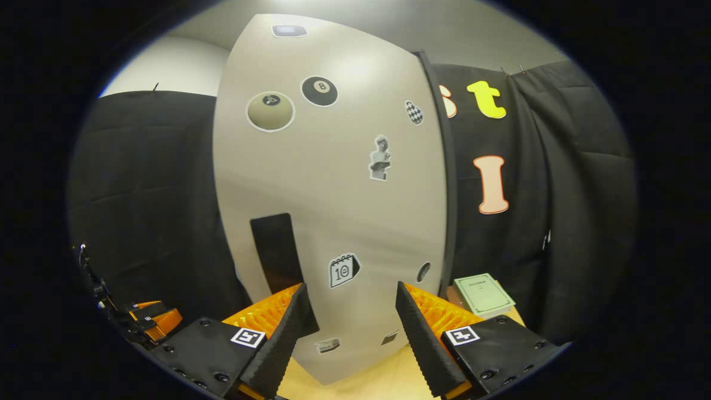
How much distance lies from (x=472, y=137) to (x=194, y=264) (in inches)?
57.63

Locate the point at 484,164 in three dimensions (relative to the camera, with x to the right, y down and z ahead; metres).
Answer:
(0.606, -0.193, 0.733)

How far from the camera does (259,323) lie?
73mm

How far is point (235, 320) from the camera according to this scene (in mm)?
70

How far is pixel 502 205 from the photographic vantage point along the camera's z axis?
2.369 feet

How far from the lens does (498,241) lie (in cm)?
73.7

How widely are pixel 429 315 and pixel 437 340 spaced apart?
2.8 cm

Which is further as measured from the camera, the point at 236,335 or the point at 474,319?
the point at 474,319

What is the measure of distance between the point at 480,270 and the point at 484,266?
0.031m

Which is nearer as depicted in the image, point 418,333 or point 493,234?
point 418,333

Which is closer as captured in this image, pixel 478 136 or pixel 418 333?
pixel 418 333

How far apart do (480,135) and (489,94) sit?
32.5 cm

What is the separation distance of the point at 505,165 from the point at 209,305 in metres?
1.653

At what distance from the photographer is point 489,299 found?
1.534 feet

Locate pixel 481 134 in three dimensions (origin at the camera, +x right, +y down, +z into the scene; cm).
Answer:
(60.4, -36.4, 72.1)

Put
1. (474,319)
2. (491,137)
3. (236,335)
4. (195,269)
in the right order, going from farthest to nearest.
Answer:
1. (491,137)
2. (195,269)
3. (474,319)
4. (236,335)

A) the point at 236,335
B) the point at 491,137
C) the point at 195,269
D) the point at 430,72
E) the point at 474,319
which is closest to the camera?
the point at 236,335

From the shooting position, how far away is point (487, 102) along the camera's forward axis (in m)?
0.689

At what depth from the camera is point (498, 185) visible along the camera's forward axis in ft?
2.373

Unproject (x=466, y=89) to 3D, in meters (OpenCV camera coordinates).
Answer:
(0.581, -0.664, 0.710)

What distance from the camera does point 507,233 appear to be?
28.27 inches

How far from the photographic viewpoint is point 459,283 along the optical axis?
0.616 meters

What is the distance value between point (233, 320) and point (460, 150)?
36.83 inches
